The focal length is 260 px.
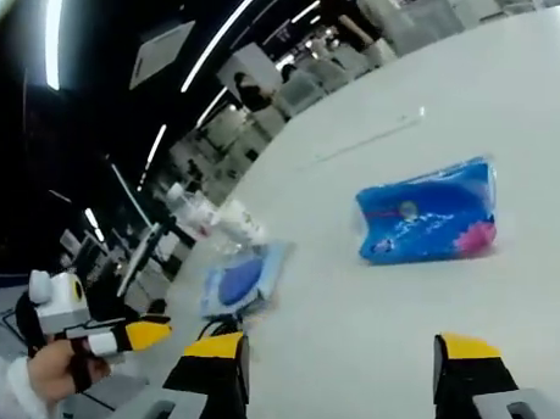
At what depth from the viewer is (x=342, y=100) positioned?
798mm

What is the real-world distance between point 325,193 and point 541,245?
1.043ft

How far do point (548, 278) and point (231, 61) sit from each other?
533.6 centimetres

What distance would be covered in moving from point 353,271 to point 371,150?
0.751 ft

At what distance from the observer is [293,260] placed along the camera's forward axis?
13.18 inches

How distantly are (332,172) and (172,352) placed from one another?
1.542 ft

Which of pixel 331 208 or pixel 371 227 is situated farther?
pixel 331 208

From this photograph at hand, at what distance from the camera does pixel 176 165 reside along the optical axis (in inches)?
196.88

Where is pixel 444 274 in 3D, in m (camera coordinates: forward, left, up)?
(0.161, -0.122, -0.049)

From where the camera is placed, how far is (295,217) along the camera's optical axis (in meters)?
0.420

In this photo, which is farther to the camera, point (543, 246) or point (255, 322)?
point (255, 322)

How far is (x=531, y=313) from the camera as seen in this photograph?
8.8 cm

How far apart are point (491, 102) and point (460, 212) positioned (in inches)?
8.28

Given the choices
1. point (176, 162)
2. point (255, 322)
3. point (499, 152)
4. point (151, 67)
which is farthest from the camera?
point (176, 162)

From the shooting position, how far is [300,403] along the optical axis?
0.564 feet

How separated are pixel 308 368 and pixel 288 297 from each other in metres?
0.099

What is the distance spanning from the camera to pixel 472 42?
43.1cm

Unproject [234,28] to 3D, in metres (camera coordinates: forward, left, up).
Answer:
(4.086, 1.079, 3.486)

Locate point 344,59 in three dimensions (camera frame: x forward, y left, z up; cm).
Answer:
(239.7, -61.5, 164.8)

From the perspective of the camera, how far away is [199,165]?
5.046m

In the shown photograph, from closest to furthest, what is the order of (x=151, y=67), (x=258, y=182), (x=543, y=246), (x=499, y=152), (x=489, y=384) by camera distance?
(x=489, y=384), (x=543, y=246), (x=499, y=152), (x=258, y=182), (x=151, y=67)

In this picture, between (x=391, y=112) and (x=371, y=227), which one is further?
(x=391, y=112)

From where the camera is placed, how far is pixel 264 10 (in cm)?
402.3
